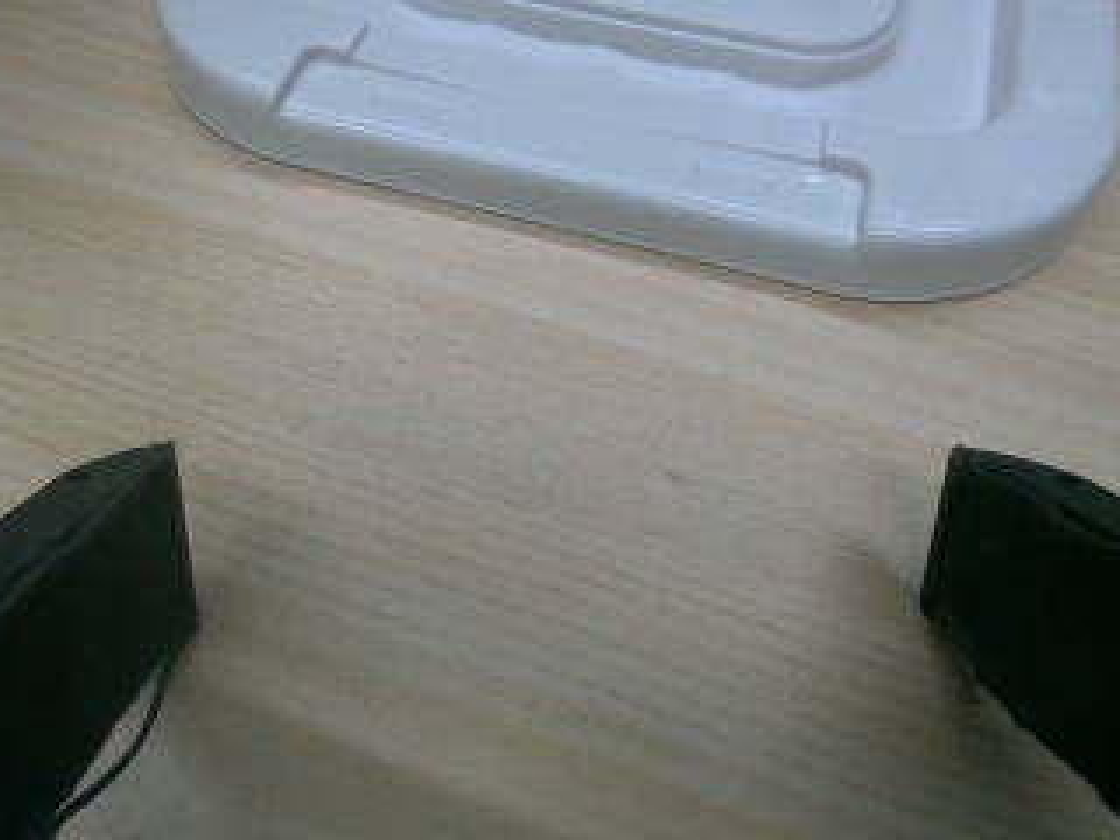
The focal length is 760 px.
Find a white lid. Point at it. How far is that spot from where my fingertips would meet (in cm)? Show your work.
Where the fingertips would meet: pixel (548, 463), depth ≈ 11.2 cm
White lid: pixel (659, 120), depth ≈ 12.5 cm
Ahead = object depth - fingertip depth = 12.5 - 11.2 = 1.3 cm
Right of the fingertips ≈ 1.9 cm
Down from the fingertips ≈ -5.6 cm
Total distance = sqrt(ahead^2 + right^2 + down^2) = sqrt(1.3^2 + 1.9^2 + (-5.6)^2) = 6.1 cm
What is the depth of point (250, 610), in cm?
9.6
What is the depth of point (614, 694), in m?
0.091
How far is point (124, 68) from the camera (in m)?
0.143
